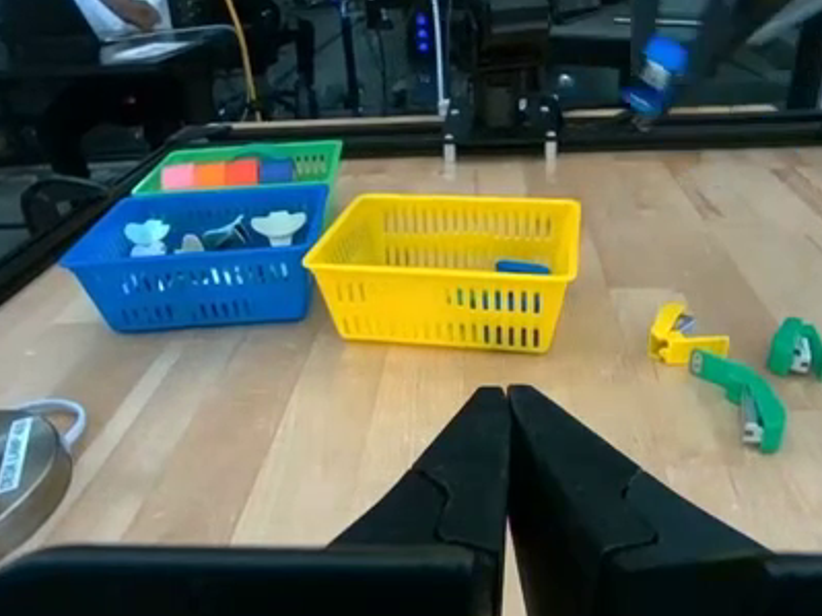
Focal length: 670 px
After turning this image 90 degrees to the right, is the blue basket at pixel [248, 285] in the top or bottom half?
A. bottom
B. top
B

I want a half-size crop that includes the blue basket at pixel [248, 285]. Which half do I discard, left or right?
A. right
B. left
A

